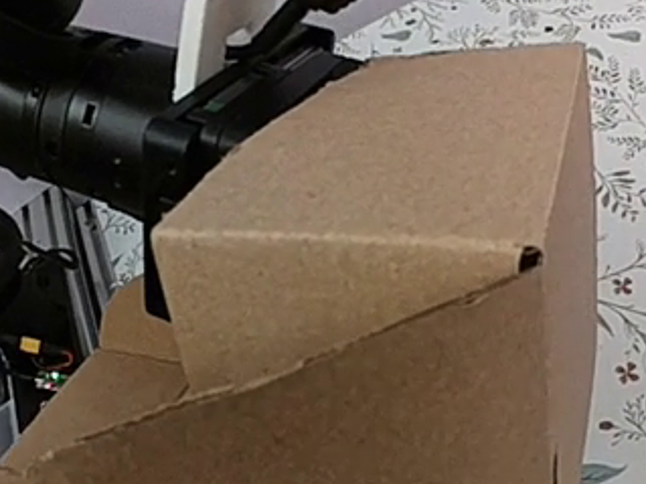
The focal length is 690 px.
For this image, is the camera closer to the spot at (624, 280) or not, when compared with the spot at (304, 379)?
1: No
2: Yes
=> 1: No
please estimate depth for the spot at (33, 383)
1: 2.059 m
2: 1.043 m
3: 0.268 m
4: 0.528 m
=> 4: 0.528 m
Checking: how far is the spot at (359, 379) from my camera right now?
1: 0.080 m
2: 0.047 m
3: 0.028 m
4: 0.136 m
=> 1: 0.080 m
How far do you reckon the spot at (136, 446) is from the spot at (359, 379)?
1: 0.013 m
2: 0.028 m
3: 0.006 m
4: 0.003 m
=> 2: 0.028 m
The spot at (559, 223) is less than 0.06 m from camera, true?
1: Yes
2: No
=> 2: No
Judging from the image, how far is the spot at (624, 280) from the spot at (304, 379)?
1: 0.220 m
2: 0.672 m
3: 0.384 m
4: 1.175 m
=> 3: 0.384 m
Tell me how far into the scene the spot at (116, 452) sits, measured from the camera.
1: 0.044 m
2: 0.132 m
3: 0.076 m
=> 3: 0.076 m
